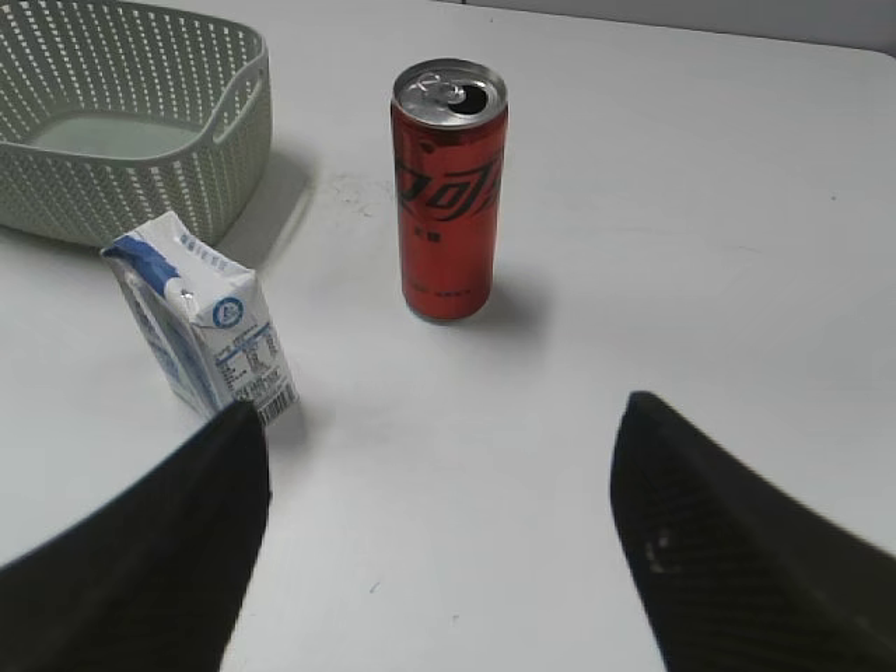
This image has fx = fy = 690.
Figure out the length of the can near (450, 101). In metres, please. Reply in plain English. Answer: I'd say 0.145 meters.
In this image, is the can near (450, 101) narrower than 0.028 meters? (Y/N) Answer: N
